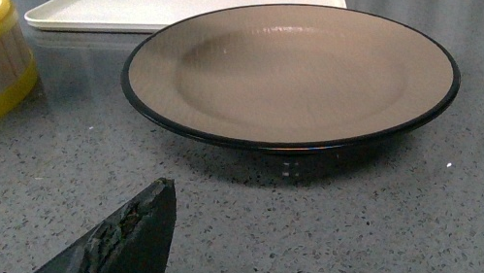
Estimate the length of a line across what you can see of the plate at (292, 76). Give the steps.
Physical size ~ 20.8 cm
Opposite edges: (121, 79), (460, 79)
Size in the image = 460 - 121 = 339 px
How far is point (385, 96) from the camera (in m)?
0.262
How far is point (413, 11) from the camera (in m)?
0.538
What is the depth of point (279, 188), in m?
0.223
